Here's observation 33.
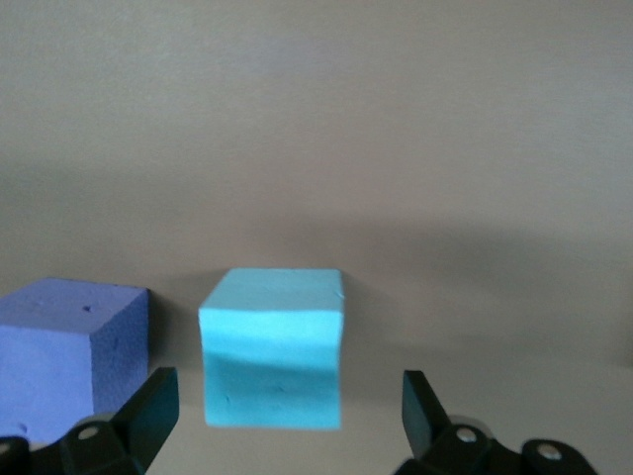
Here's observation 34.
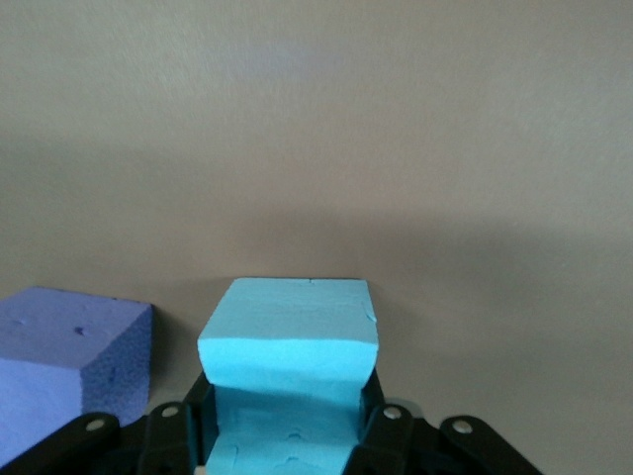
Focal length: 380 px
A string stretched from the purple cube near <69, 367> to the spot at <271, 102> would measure 0.130 m.
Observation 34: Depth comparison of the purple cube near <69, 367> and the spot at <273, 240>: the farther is the spot at <273, 240>.
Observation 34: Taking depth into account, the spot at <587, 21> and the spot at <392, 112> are 0.086 m apart.
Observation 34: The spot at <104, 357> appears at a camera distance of 0.152 m.
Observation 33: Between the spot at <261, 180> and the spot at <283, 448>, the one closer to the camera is the spot at <261, 180>.
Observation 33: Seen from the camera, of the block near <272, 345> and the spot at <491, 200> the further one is the spot at <491, 200>.
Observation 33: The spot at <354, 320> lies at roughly 0.226 m from the camera.
